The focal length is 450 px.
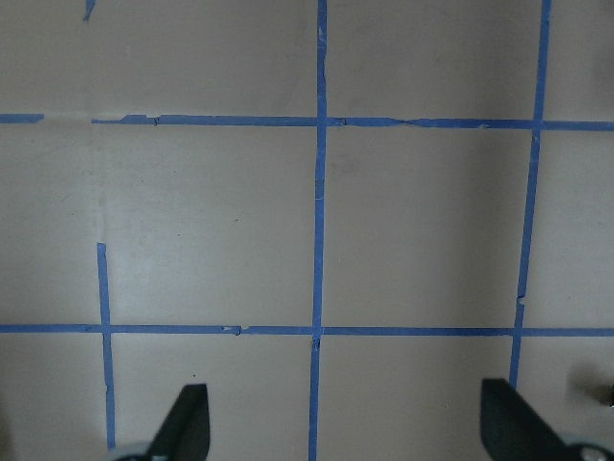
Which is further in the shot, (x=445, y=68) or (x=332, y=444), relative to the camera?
(x=332, y=444)

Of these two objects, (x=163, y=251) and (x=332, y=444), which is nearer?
(x=163, y=251)

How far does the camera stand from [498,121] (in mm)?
494

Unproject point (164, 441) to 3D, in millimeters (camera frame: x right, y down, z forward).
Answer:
(-36, 53, 112)

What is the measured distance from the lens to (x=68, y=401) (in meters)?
0.541

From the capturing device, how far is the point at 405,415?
549 millimetres

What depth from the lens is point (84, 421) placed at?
1.789 ft

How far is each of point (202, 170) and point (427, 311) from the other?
1.003 feet

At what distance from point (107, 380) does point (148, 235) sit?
186mm

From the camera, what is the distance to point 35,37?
475mm

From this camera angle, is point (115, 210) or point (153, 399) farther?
point (153, 399)

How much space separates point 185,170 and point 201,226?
0.213ft

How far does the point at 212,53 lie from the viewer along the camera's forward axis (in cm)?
47.9

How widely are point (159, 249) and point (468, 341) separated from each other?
0.379 metres

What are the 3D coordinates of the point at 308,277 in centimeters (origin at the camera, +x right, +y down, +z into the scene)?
(0.2, 5.4, 52.0)

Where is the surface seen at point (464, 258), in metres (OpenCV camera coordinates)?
(0.182, 0.033, 0.518)

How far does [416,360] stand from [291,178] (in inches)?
10.34

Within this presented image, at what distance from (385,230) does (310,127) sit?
14.3 cm

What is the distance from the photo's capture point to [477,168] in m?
0.502

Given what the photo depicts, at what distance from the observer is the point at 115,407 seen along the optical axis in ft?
1.781

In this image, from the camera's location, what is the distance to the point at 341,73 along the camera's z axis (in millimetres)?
484
